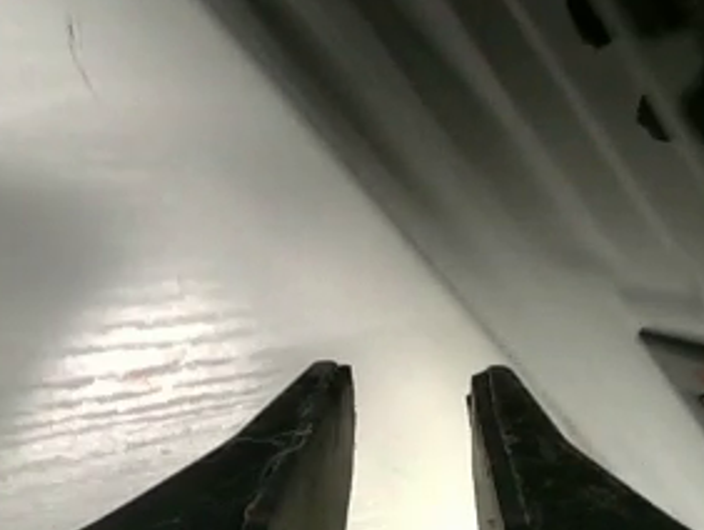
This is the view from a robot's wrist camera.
In camera coordinates, the spot at pixel column 335, row 296 has a depth of 21.4 centimeters.
The spot at pixel column 622, row 348 sits 18.2 centimeters from the camera.
In camera coordinates, the spot at pixel column 393, row 148 has a depth of 18.8 centimeters.
Relative to the camera, the spot at pixel column 430, row 98 sits at a depth of 16.1 centimeters.
The camera's distance to the spot at pixel column 118, row 391 comes out to 18.4 centimeters.
By my estimate, the spot at pixel column 625, row 343 is 18.0 centimeters from the camera.
